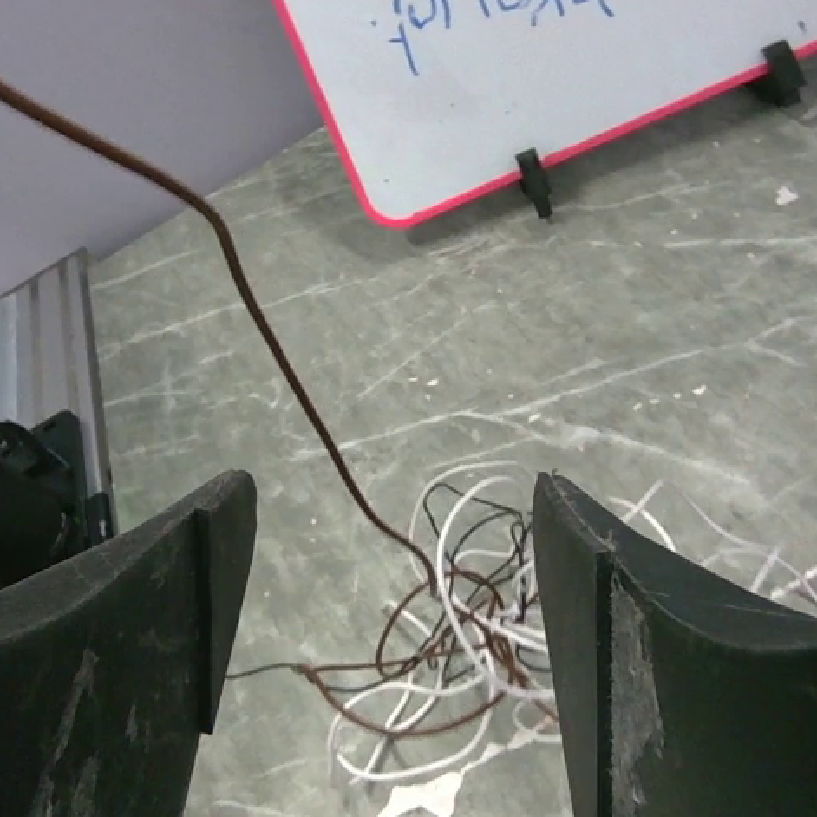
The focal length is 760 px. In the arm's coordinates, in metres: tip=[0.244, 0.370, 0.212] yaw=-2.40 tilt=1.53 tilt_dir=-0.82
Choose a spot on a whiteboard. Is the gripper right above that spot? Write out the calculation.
Whiteboard: at (465, 75)
Where the gripper would land: (578, 738)
Gap right in the image: about -0.006 m
Gap up in the image: about 0.356 m
Image right, in the arm's axes = (cos(yaw), sin(yaw)) = (cos(-2.40), sin(-2.40)) = (-0.737, -0.675)
Image up, in the arm's axes = (-sin(yaw), cos(yaw)) = (0.675, -0.737)
Move = gap right * image right + gap up * image up = -0.006 * (-0.737, -0.675) + 0.356 * (0.675, -0.737) = (0.245, -0.258) m
Goal = tip + move = (0.244, 0.370) + (0.245, -0.258) = (0.489, 0.112) m
Distance to move = sqrt(0.245^2 + (-0.258)^2) = 0.356 m
Lined up (within 0.02 m)? 0.356 >= 0.02, so no
